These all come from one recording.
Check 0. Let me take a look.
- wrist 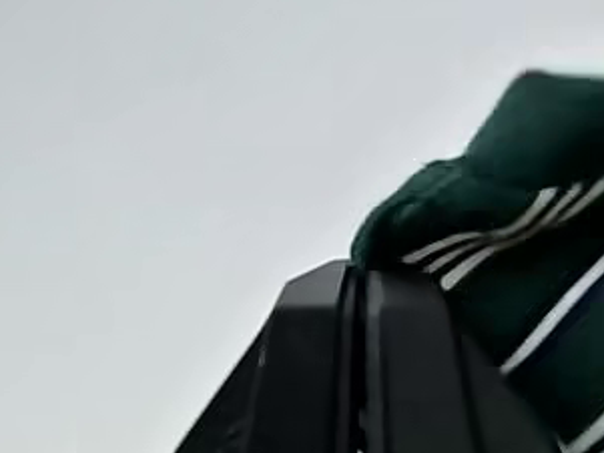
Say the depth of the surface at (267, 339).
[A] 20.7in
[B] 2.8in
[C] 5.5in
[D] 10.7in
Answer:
[B]
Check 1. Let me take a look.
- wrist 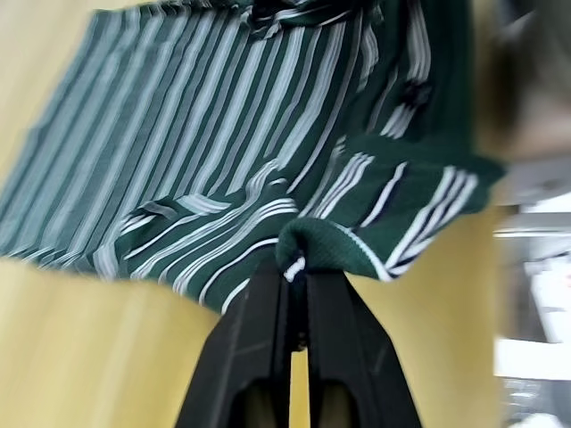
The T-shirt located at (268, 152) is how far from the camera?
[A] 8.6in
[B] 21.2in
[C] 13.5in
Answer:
[A]
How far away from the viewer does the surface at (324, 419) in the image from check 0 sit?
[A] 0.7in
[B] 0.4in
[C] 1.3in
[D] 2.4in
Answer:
[D]
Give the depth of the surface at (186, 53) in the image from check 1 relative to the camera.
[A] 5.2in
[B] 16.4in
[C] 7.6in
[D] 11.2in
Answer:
[D]
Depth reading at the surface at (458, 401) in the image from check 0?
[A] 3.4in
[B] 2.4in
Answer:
[B]
